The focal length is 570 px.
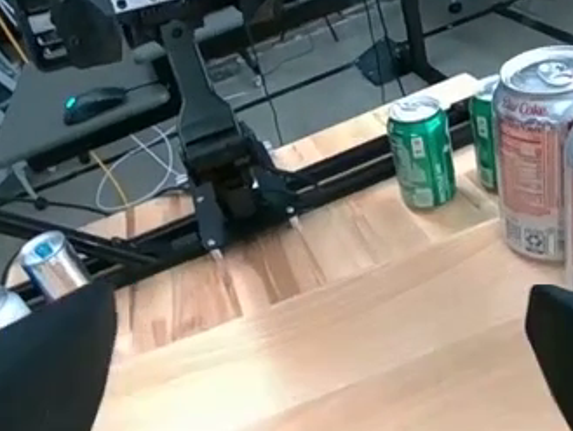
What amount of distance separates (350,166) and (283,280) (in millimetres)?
205

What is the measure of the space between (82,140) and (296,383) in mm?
832

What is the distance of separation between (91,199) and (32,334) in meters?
2.796

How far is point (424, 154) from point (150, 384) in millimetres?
380

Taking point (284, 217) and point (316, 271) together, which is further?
point (284, 217)

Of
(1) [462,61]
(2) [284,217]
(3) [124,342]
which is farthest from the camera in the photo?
(1) [462,61]

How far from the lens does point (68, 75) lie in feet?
4.219

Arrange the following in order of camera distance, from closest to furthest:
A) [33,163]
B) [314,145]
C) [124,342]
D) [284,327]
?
1. [284,327]
2. [124,342]
3. [314,145]
4. [33,163]

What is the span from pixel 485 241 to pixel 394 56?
2574 millimetres

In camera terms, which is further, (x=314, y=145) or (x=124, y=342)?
(x=314, y=145)

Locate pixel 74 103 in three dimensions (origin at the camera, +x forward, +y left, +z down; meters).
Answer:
(1.058, 0.402, -0.211)

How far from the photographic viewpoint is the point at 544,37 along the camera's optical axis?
2693mm

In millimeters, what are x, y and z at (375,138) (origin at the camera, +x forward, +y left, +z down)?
(796, -125, -108)

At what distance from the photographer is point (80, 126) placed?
3.429ft

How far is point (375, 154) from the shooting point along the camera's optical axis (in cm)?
76.9

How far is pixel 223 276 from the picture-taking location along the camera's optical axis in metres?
0.681

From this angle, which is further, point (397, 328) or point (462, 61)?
point (462, 61)

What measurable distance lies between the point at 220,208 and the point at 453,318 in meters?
0.423

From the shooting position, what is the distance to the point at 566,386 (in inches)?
3.74

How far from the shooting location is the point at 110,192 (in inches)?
107.57

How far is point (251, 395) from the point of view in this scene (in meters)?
0.353

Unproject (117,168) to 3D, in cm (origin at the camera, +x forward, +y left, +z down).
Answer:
(291.9, 87.8, -24.5)

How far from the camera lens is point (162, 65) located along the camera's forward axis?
103.9cm
